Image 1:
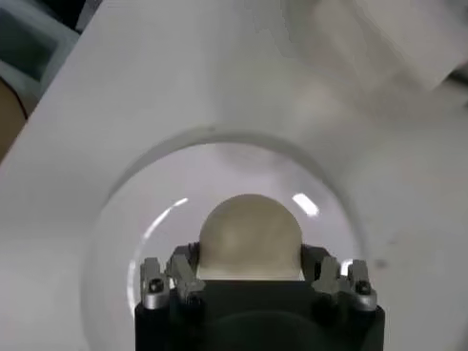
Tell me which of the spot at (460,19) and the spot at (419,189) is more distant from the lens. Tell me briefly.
The more distant is the spot at (419,189).
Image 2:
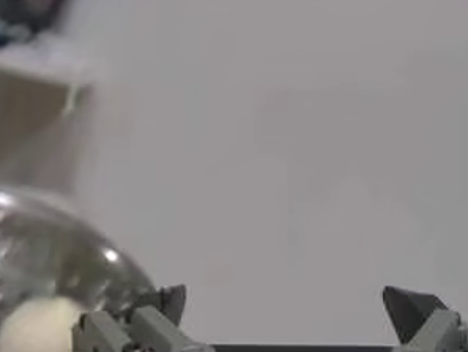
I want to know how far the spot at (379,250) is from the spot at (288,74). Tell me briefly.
Straight line: 24.8 cm.
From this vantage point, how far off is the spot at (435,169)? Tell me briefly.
Estimated at 45.7 cm.
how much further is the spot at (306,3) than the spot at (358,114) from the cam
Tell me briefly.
Roughly 8.3 cm.
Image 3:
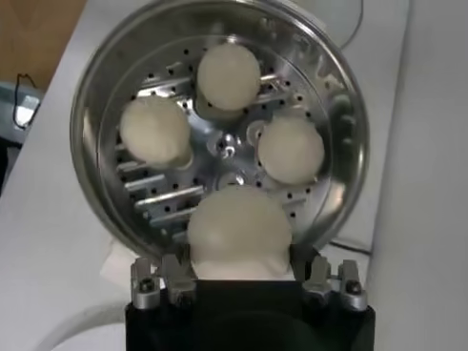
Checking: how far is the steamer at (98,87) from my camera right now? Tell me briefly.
32.0 cm.
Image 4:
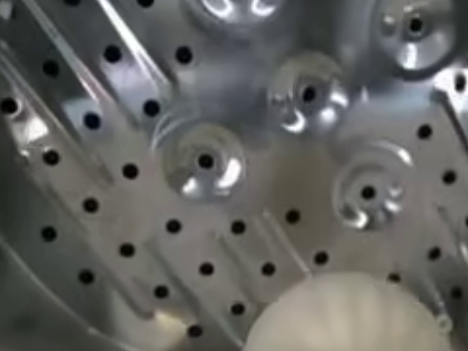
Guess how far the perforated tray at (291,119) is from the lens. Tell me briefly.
Looks like 27.2 cm.
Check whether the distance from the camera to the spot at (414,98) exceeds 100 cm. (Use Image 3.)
Nope
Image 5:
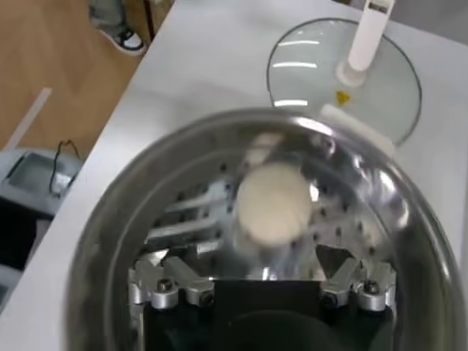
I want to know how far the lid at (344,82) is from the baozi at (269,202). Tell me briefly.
Roughly 34.5 cm in a straight line.
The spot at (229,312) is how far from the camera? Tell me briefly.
Looks like 14.4 cm.
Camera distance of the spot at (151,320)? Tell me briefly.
14.0 cm, roughly.
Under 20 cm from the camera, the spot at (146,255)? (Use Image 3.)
Nope
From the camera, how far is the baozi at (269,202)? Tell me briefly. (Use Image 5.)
Its depth is about 28.0 cm.
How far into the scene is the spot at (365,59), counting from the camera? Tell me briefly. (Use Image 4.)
The spot at (365,59) sits about 26.5 cm away.
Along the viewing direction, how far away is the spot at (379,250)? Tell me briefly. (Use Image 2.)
Around 49.5 cm.
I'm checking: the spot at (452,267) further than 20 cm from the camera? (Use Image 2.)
Yep
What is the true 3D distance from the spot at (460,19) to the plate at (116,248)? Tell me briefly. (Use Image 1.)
roughly 33.7 cm
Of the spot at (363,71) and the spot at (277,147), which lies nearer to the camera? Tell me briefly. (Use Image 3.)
Pretty sure it's the spot at (277,147).
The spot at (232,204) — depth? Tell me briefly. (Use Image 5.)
The depth is 32.3 cm.
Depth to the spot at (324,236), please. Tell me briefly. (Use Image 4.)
Looks like 28.8 cm.
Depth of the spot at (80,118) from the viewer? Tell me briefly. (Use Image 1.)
Estimated at 34.0 cm.
